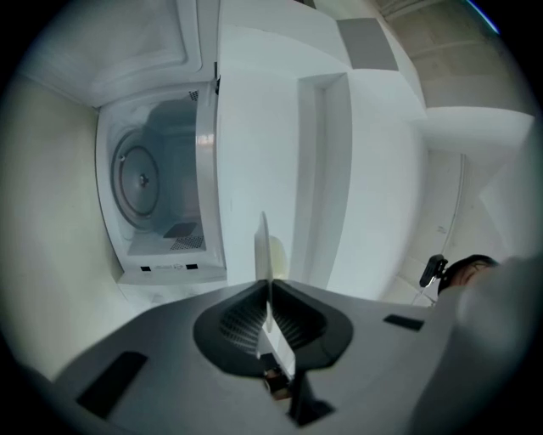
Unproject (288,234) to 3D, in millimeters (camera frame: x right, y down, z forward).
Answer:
(79, 88, 617)

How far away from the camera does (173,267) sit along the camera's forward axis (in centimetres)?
19.9

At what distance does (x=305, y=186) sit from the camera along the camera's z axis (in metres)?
0.573

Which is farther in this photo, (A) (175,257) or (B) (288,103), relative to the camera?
(B) (288,103)

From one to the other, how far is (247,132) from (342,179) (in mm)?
421

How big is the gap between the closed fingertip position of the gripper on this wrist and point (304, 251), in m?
0.621

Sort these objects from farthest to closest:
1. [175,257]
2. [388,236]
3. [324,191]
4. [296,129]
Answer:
1. [388,236]
2. [324,191]
3. [296,129]
4. [175,257]

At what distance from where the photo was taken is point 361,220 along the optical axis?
54.6 centimetres

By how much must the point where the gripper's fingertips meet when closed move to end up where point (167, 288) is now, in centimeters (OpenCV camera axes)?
(-20.6, 8.3, 7.5)

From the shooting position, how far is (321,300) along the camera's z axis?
64 millimetres

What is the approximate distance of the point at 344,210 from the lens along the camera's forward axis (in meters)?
0.490

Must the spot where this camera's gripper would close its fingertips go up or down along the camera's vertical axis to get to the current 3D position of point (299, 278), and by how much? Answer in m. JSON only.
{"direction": "down", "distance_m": 0.332}

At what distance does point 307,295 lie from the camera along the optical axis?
7.2 centimetres

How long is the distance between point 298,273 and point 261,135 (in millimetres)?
747

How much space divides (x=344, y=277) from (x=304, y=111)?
0.880 meters

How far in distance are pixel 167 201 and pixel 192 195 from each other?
0.088 m

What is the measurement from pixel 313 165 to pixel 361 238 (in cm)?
44.5

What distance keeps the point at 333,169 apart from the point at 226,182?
45.8cm

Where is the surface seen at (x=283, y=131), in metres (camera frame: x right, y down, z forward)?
(0.049, -0.350, 0.466)

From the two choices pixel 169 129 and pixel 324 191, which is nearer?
pixel 169 129

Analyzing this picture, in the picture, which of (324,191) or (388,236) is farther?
(388,236)

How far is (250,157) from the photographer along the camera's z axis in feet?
1.498

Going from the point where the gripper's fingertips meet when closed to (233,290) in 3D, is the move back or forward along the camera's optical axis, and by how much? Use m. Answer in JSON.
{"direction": "back", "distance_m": 0.031}

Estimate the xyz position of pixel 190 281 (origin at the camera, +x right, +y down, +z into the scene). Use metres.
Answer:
(-0.148, 0.118, 0.196)

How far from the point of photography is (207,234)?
20.9cm

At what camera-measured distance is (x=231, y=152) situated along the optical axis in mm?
427

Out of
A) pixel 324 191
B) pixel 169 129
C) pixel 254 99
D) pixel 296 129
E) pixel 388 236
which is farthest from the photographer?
pixel 388 236
